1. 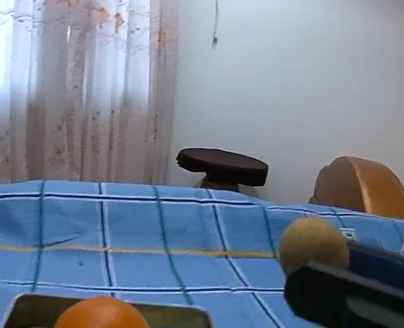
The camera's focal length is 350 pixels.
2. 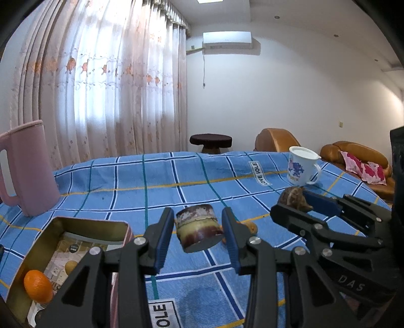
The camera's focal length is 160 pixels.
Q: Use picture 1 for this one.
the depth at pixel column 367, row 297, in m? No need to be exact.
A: 0.09 metres
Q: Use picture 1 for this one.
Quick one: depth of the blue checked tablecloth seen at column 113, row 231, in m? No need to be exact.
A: 0.42 metres
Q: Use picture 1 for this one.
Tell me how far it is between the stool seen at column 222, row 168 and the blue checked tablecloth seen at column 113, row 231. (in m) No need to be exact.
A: 1.80 metres
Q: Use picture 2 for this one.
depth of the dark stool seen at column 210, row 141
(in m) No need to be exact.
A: 2.06 metres
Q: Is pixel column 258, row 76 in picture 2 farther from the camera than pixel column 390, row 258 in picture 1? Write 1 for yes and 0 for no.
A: 1
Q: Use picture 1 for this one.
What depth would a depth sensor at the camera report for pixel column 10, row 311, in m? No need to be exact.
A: 0.20 metres
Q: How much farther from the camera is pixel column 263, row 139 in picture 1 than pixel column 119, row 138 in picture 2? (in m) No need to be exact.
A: 1.41 metres
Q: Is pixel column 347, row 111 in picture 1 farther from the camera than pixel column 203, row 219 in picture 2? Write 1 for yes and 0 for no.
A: 1
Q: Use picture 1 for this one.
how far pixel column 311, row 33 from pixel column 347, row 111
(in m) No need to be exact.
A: 0.62 metres
